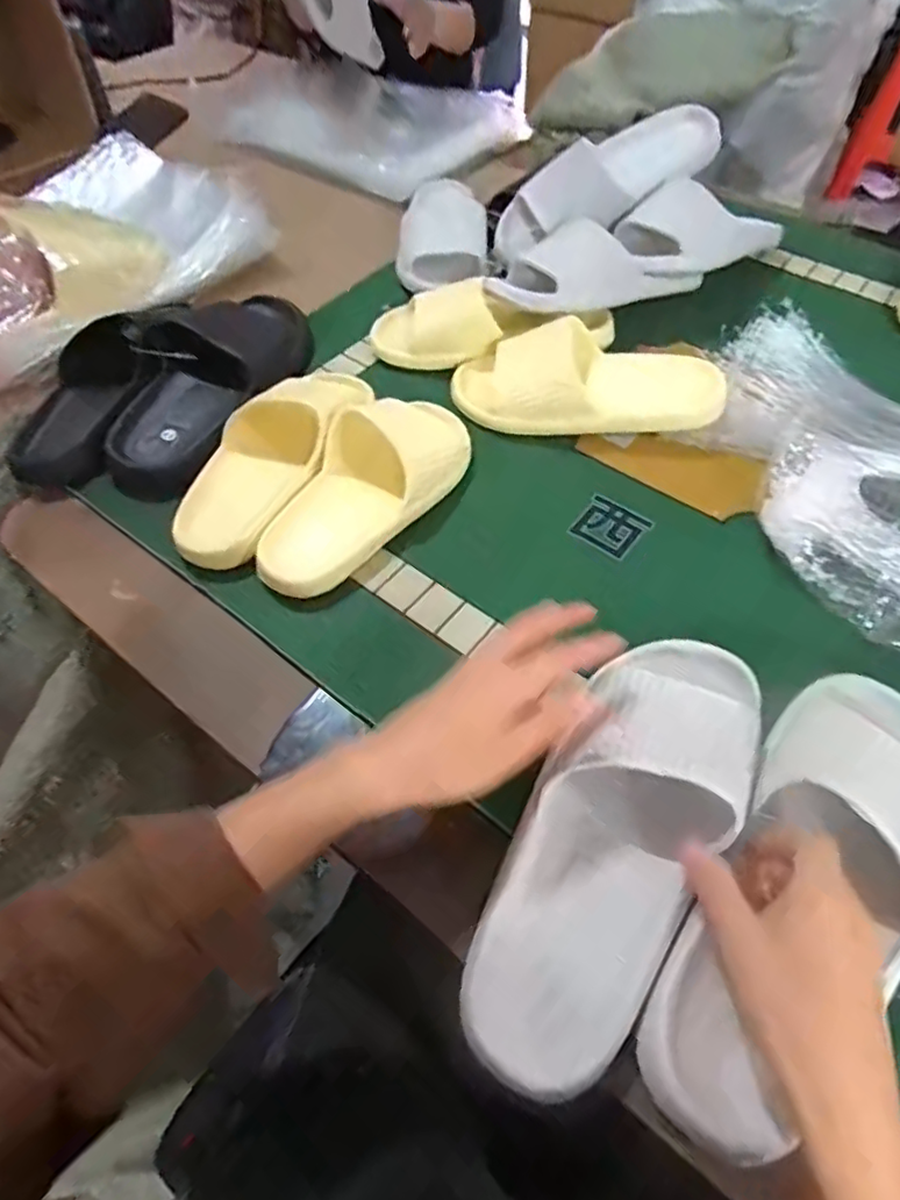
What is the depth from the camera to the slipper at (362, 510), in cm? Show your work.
Opposite edges: (258, 575), (453, 413)
Physical size parallel to the image plane: about 21.3 cm
Size in the image = sqrt((453 - 258)^2 + (575 - 413)^2) = 254 px
Focal length: about 650 px
Depth = focal length * physical size / size in the image = 650 * 21.3 / 254 = 54.5 cm
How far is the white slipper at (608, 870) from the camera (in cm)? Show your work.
Opposite edges: (723, 649), (490, 1073)
Physical size parallel to the image plane: about 28.0 cm
Size in the image = sqrt((723 - 490)^2 + (1073 - 649)^2) = 484 px
Depth = focal length * physical size / size in the image = 650 * 28.0 / 484 = 37.6 cm
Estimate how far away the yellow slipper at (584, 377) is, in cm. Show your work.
Opposite edges: (452, 377), (725, 377)
Physical size parallel to the image plane: about 25.9 cm
Size in the image = 725 - 452 = 273 px
Depth = focal length * physical size / size in the image = 650 * 25.9 / 273 = 61.7 cm
